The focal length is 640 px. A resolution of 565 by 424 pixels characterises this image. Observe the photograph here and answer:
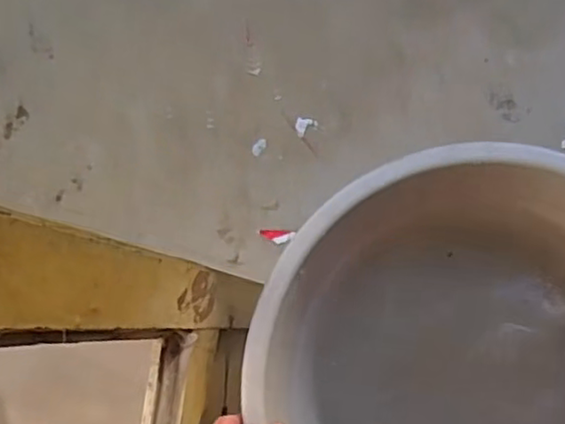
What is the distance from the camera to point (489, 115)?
1157mm

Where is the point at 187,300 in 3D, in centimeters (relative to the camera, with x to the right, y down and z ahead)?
(-7.0, 6.9, 49.4)

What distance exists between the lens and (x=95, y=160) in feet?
4.316

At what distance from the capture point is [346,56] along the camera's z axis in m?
1.212

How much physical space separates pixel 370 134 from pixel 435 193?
2.204 feet

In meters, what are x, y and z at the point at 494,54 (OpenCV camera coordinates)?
(0.390, -0.283, 1.168)

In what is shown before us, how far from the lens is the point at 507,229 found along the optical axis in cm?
52.8

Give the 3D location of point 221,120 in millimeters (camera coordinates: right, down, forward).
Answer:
(-108, -168, 1257)

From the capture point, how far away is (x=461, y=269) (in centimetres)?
54.9

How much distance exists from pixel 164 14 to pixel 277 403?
98.1 centimetres

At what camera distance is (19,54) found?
4.423 ft

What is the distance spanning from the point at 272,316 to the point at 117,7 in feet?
3.309

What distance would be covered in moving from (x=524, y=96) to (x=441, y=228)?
2.338 ft

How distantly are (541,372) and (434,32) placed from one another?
0.809 m

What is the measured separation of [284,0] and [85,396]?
836mm

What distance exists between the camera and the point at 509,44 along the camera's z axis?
1169 mm

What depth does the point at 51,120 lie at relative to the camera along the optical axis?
4.362 feet

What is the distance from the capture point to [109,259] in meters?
0.362
